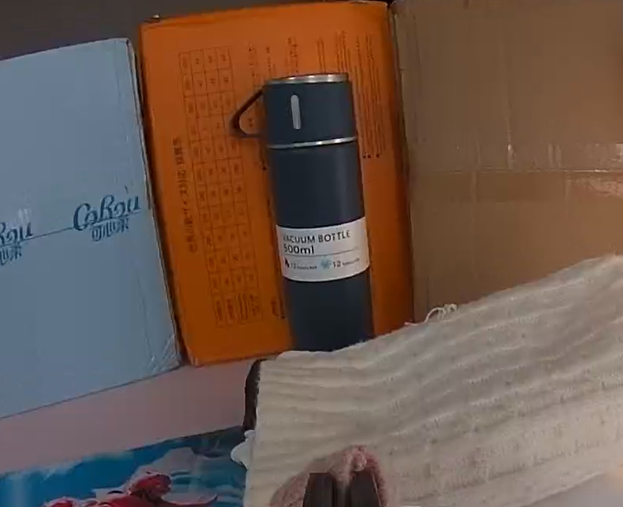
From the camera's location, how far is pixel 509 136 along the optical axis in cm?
42.5

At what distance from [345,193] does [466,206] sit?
101mm

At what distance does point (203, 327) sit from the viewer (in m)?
0.476

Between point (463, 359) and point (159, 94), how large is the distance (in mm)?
305

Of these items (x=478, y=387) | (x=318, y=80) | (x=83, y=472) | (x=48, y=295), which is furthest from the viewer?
(x=48, y=295)

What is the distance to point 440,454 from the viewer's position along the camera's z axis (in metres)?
0.212

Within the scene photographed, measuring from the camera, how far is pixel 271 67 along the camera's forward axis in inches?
17.50

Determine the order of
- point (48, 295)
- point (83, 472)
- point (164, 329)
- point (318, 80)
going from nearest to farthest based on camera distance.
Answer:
1. point (83, 472)
2. point (318, 80)
3. point (48, 295)
4. point (164, 329)

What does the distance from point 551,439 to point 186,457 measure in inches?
8.99

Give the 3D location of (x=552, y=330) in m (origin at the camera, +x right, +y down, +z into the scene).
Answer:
(0.114, 0.034, 0.262)

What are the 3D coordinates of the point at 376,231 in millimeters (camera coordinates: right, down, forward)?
(51, -18, 471)

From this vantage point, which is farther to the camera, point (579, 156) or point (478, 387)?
point (579, 156)

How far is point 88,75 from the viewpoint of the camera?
0.412 metres

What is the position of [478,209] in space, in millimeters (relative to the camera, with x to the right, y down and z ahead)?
(126, -36, 441)

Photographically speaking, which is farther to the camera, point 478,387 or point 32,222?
point 32,222

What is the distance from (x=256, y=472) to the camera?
237 mm

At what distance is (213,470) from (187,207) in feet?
0.687

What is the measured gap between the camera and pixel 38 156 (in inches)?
16.00

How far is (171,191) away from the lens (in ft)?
1.482

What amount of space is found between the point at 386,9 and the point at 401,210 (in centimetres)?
16.5

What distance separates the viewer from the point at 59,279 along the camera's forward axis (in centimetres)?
42.7

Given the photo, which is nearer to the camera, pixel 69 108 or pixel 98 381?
pixel 69 108

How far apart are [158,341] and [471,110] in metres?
0.305
